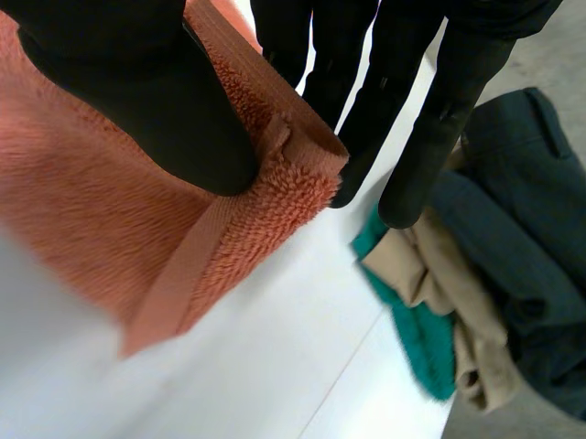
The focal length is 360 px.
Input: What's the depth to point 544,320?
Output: It's roughly 22.6 cm from the lens.
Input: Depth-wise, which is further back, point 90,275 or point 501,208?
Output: That would be point 501,208.
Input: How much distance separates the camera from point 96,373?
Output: Approximately 17.9 cm.
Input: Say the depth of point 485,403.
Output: Looks like 30.7 cm.
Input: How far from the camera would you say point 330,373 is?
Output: Somewhere near 27.2 cm.
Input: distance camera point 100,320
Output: 18.8 cm.
